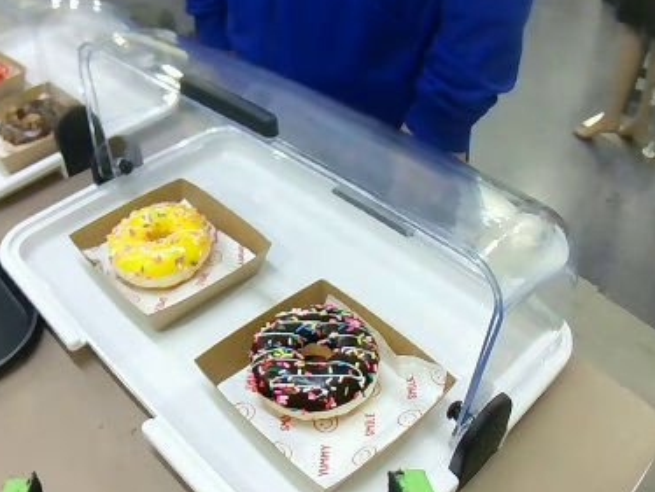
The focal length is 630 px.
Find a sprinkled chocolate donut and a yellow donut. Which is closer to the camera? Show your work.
Sprinkled chocolate donut: at (316, 358), depth ~ 44.1 cm
Yellow donut: at (160, 244), depth ~ 54.1 cm
Compare the depths: 44.1 < 54.1
Answer: sprinkled chocolate donut
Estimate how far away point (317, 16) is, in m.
0.701
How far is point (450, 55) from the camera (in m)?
0.642
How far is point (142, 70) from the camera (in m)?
0.456
